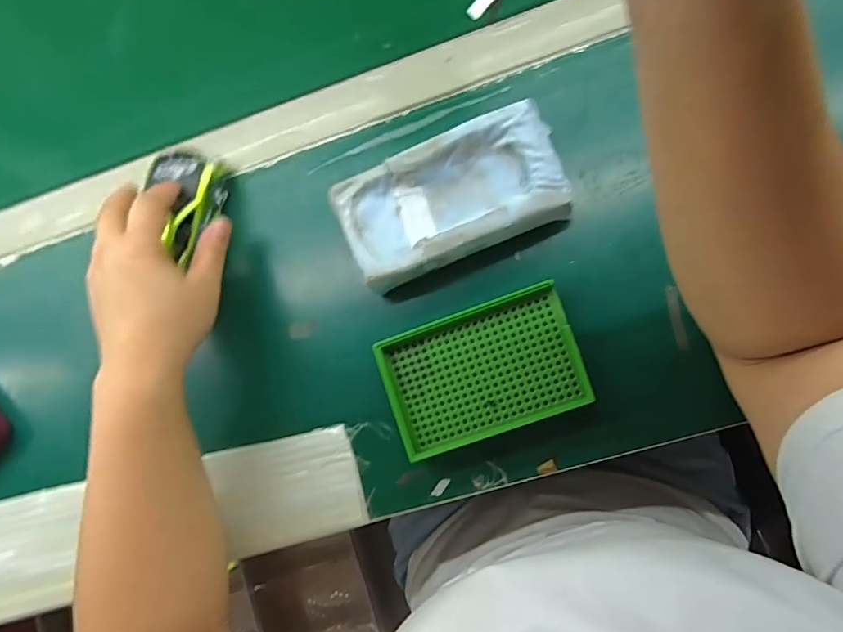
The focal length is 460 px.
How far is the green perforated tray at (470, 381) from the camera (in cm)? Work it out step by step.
Endpoints: (389, 402), (576, 339)
Actual size ≈ 14.4 cm
Apparent size = sqrt((576 - 389)^2 + (402 - 339)^2) = 197 px
Distance = focal length * actual size / apparent size = 460 * 14.4 / 197 = 33.6 cm
